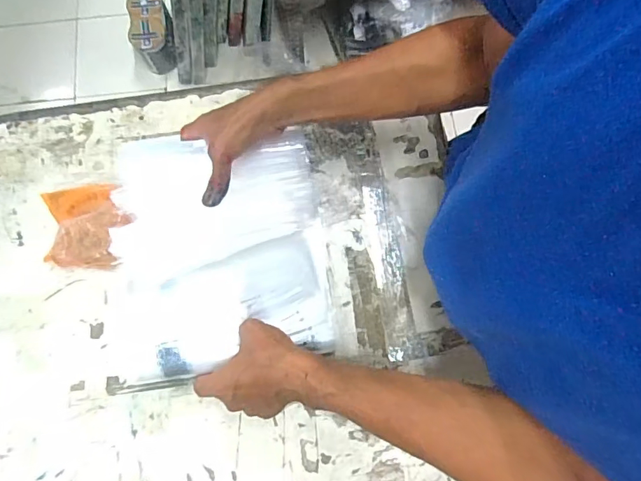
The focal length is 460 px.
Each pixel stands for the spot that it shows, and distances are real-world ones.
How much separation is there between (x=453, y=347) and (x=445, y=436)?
7.43 inches

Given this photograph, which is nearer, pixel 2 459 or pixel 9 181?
pixel 2 459

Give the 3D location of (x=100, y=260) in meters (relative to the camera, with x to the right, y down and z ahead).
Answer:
(-0.259, 0.023, 0.549)

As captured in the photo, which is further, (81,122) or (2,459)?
(81,122)

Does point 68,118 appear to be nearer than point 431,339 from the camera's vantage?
No

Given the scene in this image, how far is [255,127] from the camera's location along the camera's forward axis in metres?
0.460

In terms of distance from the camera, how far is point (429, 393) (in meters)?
0.385

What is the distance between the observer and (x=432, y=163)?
1.910ft

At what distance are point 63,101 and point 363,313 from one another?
1.363m

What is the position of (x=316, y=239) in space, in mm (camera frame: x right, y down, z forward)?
(-4, -3, 567)

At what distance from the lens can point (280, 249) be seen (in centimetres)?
53.3

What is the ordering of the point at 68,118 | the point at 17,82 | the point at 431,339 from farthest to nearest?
the point at 17,82
the point at 68,118
the point at 431,339

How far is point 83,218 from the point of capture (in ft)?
1.799

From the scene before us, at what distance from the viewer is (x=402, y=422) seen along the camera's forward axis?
0.380 m

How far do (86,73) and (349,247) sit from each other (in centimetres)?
140.0

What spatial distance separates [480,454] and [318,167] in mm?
365

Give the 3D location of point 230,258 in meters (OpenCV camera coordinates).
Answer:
(-0.102, 0.019, 0.527)

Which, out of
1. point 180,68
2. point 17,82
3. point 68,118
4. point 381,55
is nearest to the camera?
point 381,55

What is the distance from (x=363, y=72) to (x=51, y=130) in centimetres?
42.4

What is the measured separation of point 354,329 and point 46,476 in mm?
373

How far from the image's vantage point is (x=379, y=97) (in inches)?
17.53

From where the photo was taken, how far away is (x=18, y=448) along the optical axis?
530mm

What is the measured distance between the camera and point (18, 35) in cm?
146.0
